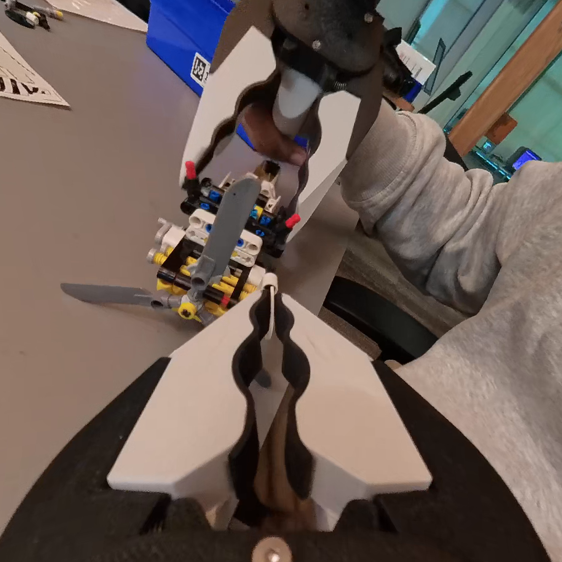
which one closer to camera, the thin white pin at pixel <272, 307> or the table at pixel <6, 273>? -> the thin white pin
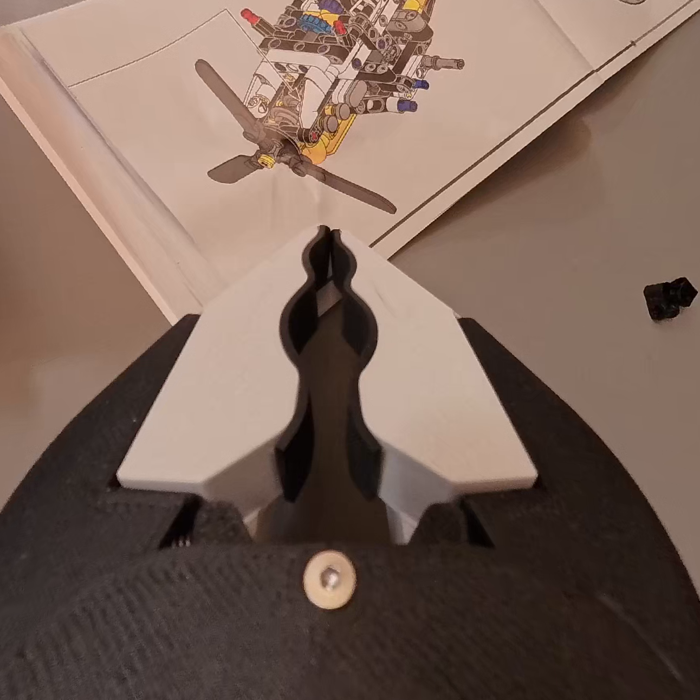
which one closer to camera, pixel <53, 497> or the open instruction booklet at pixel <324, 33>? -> pixel <53, 497>
